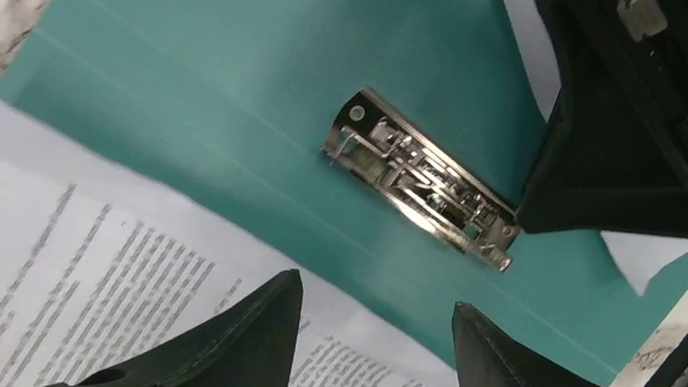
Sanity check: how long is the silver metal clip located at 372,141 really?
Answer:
About 9.7 centimetres.
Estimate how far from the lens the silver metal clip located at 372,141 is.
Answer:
About 19.8 centimetres.
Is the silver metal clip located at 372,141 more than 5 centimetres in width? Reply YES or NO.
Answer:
NO.
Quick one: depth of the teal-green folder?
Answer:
About 18.3 centimetres.
